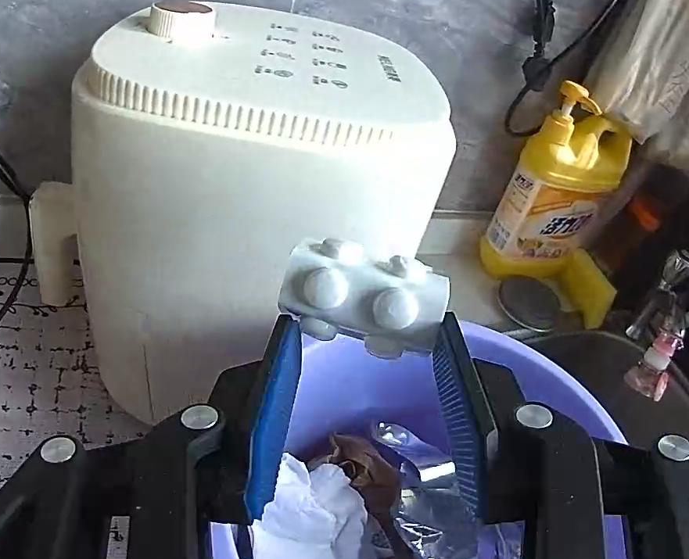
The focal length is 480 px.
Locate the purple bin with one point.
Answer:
(599, 426)

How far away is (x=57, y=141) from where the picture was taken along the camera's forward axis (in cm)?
36.6

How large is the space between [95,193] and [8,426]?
0.723 feet

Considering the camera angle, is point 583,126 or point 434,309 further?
point 583,126

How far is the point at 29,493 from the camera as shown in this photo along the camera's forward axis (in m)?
0.061

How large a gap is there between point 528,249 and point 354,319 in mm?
464

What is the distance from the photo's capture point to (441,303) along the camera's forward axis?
0.113m

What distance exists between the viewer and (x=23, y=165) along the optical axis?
366 millimetres

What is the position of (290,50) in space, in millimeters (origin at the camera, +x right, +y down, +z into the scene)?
(-31, -124, 241)

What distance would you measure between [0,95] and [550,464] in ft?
1.486

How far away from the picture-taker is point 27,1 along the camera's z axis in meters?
0.274

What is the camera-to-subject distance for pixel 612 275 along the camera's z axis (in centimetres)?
60.6

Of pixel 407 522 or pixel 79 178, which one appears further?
pixel 407 522

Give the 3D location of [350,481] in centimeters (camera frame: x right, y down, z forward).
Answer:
(0.3, 11.6, 25.8)

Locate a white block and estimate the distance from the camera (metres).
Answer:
[364,297], 0.114 metres

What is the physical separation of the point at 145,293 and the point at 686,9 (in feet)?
1.830

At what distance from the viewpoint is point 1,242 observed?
38.9 centimetres

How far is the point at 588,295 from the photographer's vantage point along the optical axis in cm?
53.3
